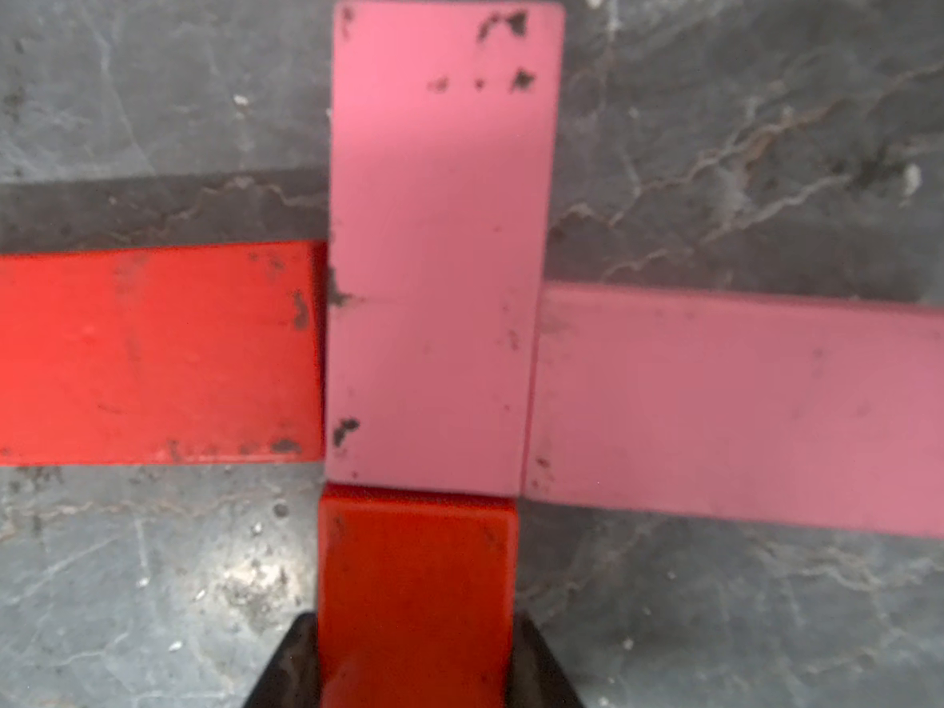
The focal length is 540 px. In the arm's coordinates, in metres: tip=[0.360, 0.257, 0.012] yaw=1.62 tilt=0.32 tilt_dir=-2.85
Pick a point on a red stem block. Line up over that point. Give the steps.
Red stem block: pixel (416, 600)
Spot straight below the gripper: (422, 639)
Offset right in the image ≈ 0.000 m
Offset up in the image ≈ 0.017 m
Image right, in the arm's axes = (cos(yaw), sin(yaw)) = (cos(1.62), sin(1.62)) = (-0.049, 0.999)
Image up, in the arm's axes = (-sin(yaw), cos(yaw)) = (-0.999, -0.049)
Move = offset right * image right + offset up * image up = 0.000 * (-0.049, 0.999) + 0.017 * (-0.999, -0.049) = (-0.017, -0.001) m
Goal = tip + move = (0.360, 0.257) + (-0.017, -0.001) = (0.343, 0.256) m
Length of the move = sqrt((-0.017)^2 + (-0.001)^2) = 0.017 m
Already lined up (within 0.02 m)? 0.017 < 0.02, so yes
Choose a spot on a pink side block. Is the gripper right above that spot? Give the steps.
Pink side block: pixel (760, 408)
Spot straight below the gripper: (422, 639)
Offset right in the image ≈ 0.047 m
Offset up in the image ≈ 0.044 m
Image right, in the arm's axes = (cos(yaw), sin(yaw)) = (cos(1.62), sin(1.62)) = (-0.049, 0.999)
Image up, in the arm's axes = (-sin(yaw), cos(yaw)) = (-0.999, -0.049)
Move = offset right * image right + offset up * image up = 0.047 * (-0.049, 0.999) + 0.044 * (-0.999, -0.049) = (-0.046, 0.045) m
Goal = tip + move = (0.360, 0.257) + (-0.046, 0.045) = (0.314, 0.302) m
Length of the move = sqrt((-0.046)^2 + 0.045^2) = 0.064 m
Lined up (within 0.02 m)? 0.064 >= 0.02, so no
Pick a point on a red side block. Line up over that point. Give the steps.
Red side block: pixel (121, 354)
Spot straight below the gripper: (422, 639)
Offset right in the image ≈ -0.044 m
Offset up in the image ≈ 0.050 m
Image right, in the arm's axes = (cos(yaw), sin(yaw)) = (cos(1.62), sin(1.62)) = (-0.049, 0.999)
Image up, in the arm's axes = (-sin(yaw), cos(yaw)) = (-0.999, -0.049)
Move = offset right * image right + offset up * image up = -0.044 * (-0.049, 0.999) + 0.050 * (-0.999, -0.049) = (-0.048, -0.046) m
Goal = tip + move = (0.360, 0.257) + (-0.048, -0.046) = (0.312, 0.211) m
Length of the move = sqrt((-0.048)^2 + (-0.046)^2) = 0.066 m
Already lined up (within 0.02 m)? 0.066 >= 0.02, so no
